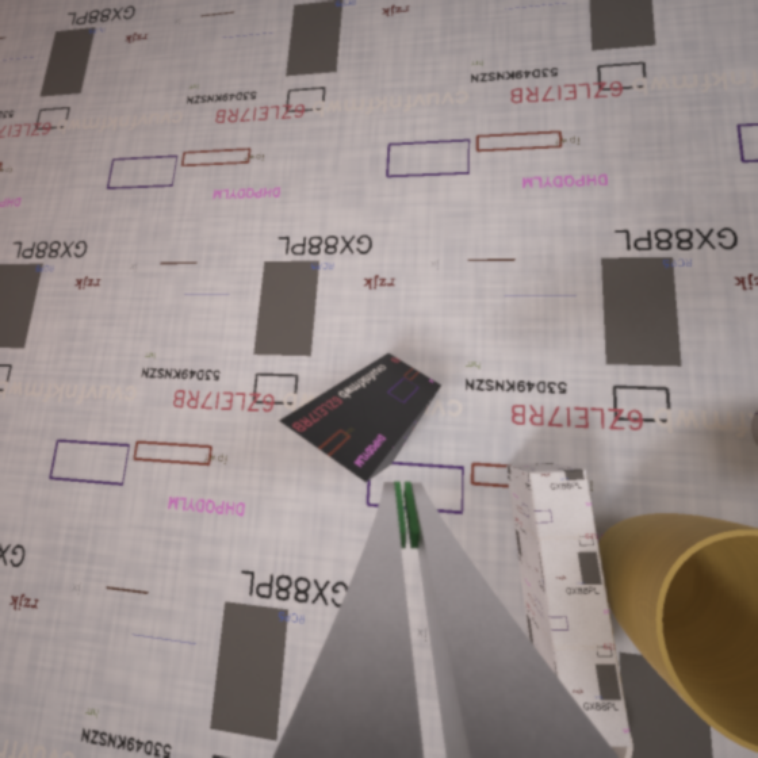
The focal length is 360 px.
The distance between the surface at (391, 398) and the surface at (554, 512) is 10.5 centimeters.
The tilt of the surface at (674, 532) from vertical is 1 degree.
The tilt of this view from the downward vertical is 12 degrees.
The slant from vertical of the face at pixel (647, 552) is 2 degrees.
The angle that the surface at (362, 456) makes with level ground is 58 degrees.
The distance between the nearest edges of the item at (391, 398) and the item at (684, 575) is 12.4 centimeters.
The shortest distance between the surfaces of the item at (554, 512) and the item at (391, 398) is 6.6 centimeters.
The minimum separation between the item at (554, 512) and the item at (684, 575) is 0.5 centimeters.
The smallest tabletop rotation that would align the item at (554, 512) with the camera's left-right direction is 86 degrees.
